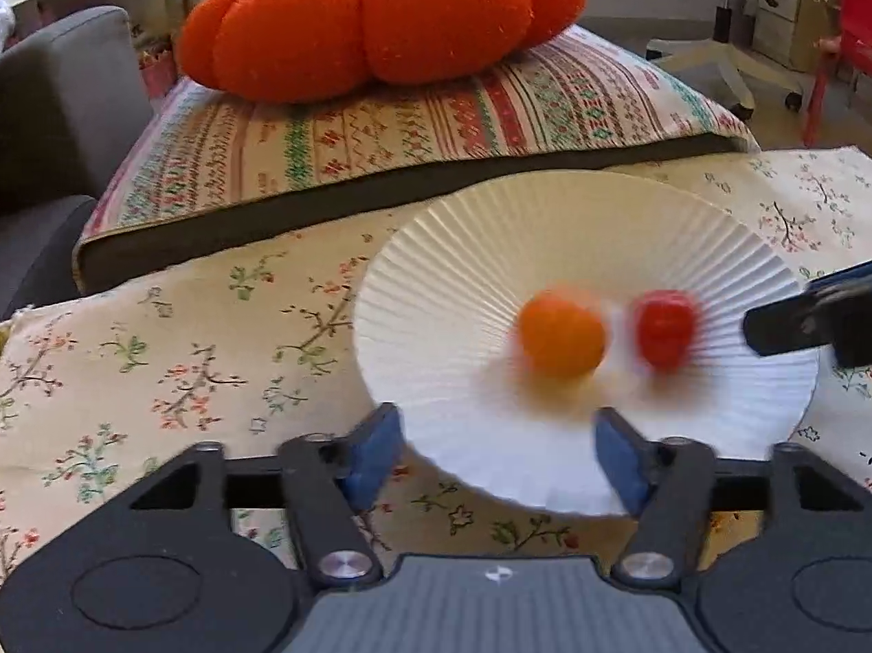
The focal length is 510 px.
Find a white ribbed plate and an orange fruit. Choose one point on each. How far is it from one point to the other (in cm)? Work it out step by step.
White ribbed plate: at (445, 288), depth: about 25.2 cm
Orange fruit: at (560, 325), depth: about 21.4 cm
Difference across the image: about 5.4 cm
Depth difference = 25.2 - 21.4 = 3.8 cm
Distance = sqrt(difference across the image^2 + depth difference^2) = sqrt(5.4^2 + 3.8^2) = 6.6 cm
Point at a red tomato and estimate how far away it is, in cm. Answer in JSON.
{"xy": [667, 316], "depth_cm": 21.2}
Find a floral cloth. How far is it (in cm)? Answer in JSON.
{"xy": [231, 347], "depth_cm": 25.2}
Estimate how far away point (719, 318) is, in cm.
23.8
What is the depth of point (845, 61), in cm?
102.7
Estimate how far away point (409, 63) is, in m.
0.318
